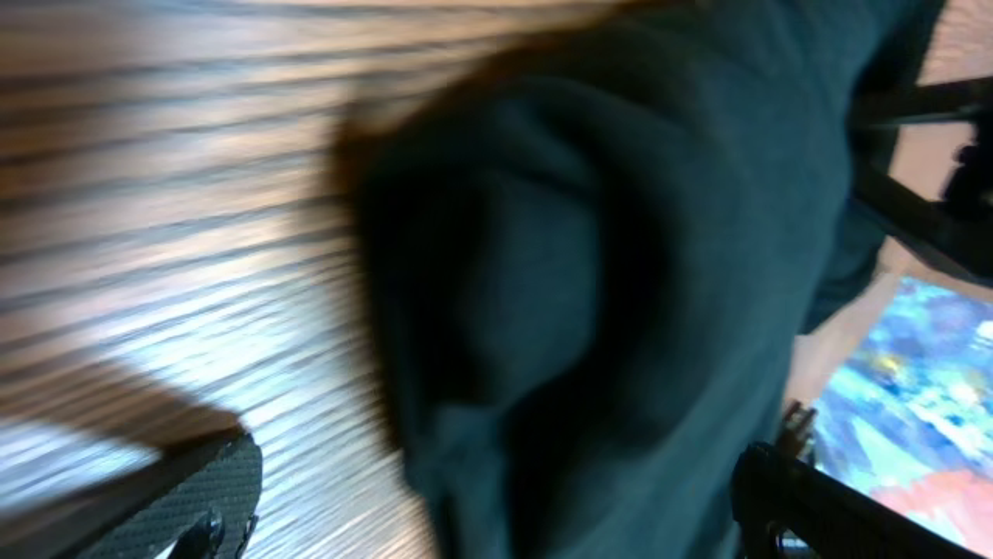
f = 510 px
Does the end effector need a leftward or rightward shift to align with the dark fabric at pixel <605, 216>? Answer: Right
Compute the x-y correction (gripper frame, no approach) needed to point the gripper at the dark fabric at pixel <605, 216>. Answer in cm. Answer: Right by 2.3 centimetres, then up by 3.9 centimetres
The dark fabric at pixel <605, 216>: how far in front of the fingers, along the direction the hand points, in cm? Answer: Approx. 2.7 centimetres
